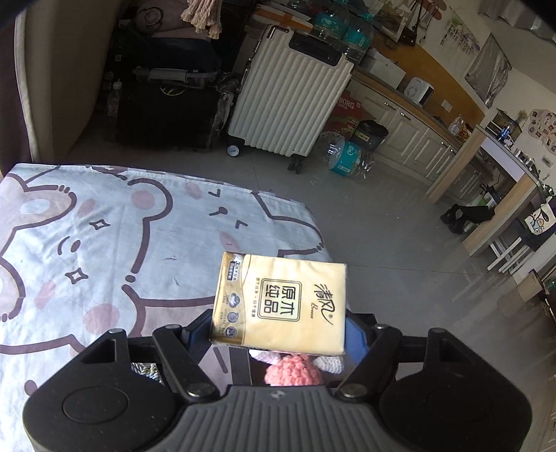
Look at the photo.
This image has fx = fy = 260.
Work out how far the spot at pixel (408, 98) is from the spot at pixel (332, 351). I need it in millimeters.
Roughly 1770 mm.

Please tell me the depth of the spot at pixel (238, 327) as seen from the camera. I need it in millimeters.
Roughly 120 mm.

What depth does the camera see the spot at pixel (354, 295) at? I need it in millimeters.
Roughly 724 mm.

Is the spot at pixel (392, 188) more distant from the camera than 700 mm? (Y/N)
Y.

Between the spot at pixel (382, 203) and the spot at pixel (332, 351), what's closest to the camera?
The spot at pixel (332, 351).

